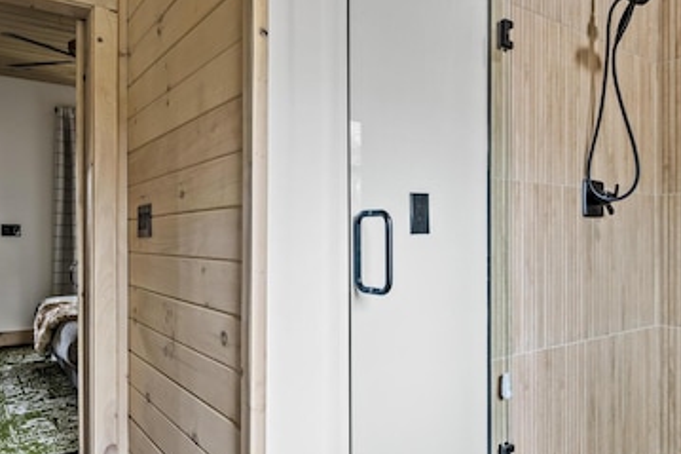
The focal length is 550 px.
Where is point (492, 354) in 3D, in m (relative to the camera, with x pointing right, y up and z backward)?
(0.50, -0.43, -1.85)

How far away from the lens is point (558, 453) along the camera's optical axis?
81.6 inches

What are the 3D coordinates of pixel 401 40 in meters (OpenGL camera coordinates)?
(0.17, 0.54, -1.61)

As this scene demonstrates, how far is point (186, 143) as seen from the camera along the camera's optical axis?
5.61ft

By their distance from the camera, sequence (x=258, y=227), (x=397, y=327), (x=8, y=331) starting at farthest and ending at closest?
(x=8, y=331) → (x=397, y=327) → (x=258, y=227)

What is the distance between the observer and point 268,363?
1.35 metres

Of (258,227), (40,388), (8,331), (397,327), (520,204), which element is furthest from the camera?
(8,331)

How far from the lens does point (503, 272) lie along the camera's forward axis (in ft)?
6.19

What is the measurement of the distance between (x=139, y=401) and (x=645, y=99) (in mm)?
2526

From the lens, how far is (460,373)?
1768 millimetres

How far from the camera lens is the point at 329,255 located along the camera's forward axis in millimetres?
1462

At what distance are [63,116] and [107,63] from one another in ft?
12.7

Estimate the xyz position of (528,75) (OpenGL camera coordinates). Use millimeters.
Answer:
(665, 539, -1996)

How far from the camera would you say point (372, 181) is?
155cm

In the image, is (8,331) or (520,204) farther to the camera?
(8,331)

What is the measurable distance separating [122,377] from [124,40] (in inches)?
56.0

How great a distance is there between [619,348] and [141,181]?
2.08 meters

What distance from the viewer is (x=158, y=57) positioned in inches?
76.8

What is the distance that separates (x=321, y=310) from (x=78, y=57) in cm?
175

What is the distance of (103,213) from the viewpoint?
2.25 meters

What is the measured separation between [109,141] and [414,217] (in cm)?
137

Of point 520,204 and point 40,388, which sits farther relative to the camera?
point 40,388

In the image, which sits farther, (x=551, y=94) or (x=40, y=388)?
(x=40, y=388)
